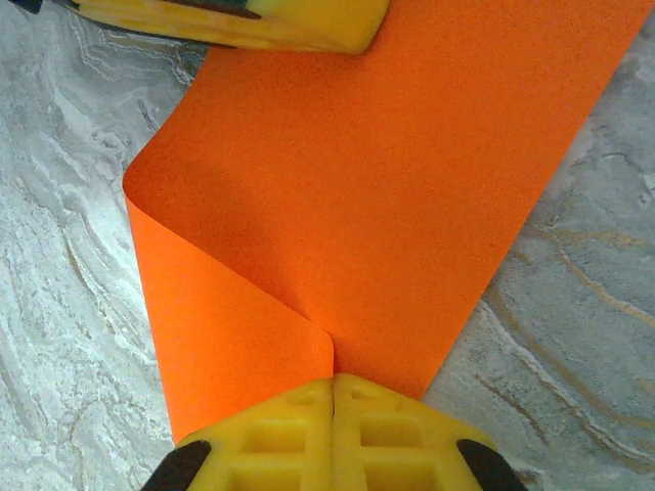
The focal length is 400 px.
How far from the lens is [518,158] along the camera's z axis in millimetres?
81

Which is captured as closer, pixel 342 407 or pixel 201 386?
pixel 342 407

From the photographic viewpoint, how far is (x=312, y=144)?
99 millimetres

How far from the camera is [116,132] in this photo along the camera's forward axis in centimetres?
13.1

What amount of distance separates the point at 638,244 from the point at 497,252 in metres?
0.025

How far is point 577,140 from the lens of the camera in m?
0.080

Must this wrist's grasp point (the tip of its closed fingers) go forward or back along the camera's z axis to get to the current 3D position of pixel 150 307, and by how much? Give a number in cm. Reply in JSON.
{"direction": "forward", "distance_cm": 2.5}

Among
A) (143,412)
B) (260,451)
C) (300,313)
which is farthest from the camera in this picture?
(143,412)

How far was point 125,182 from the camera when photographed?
0.405 feet

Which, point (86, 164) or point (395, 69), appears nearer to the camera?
point (395, 69)

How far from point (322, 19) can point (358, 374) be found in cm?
7.6

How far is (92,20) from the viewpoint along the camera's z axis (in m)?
0.091

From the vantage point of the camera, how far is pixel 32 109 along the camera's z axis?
14.9 cm

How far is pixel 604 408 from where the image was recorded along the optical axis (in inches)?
3.01

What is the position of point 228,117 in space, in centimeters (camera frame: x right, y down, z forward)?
(-2.8, -3.5, 11.0)

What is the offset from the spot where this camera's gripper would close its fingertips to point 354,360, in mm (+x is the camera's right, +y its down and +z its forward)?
(5, -9, 0)

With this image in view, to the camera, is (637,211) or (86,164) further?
(86,164)

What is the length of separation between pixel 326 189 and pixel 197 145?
43 mm

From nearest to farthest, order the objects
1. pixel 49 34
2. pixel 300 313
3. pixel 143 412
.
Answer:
pixel 300 313 → pixel 143 412 → pixel 49 34

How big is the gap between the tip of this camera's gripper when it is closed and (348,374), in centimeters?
0.6

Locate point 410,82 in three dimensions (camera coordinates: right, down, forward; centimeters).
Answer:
(1.8, -3.7, 9.0)

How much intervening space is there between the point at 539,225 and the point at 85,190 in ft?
0.457

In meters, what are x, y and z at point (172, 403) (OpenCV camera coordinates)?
(-0.045, 0.045, 0.114)

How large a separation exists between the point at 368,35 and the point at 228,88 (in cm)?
4.2

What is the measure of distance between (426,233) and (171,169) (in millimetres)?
76

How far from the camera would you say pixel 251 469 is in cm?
5.9

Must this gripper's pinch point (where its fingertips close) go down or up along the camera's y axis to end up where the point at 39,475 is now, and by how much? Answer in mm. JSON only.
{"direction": "down", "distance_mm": 46}
